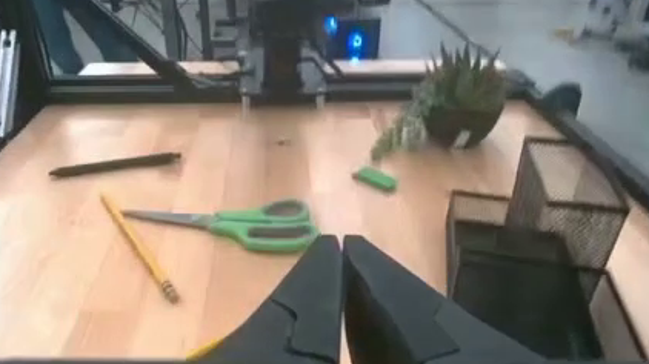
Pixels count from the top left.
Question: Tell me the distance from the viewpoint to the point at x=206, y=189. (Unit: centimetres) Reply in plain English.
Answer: 52.4 cm from the camera.

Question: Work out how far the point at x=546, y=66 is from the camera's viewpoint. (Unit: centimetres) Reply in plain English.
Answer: Close to 334.2 cm.

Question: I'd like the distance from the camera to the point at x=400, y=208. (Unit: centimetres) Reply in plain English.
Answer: That's 50.9 cm.

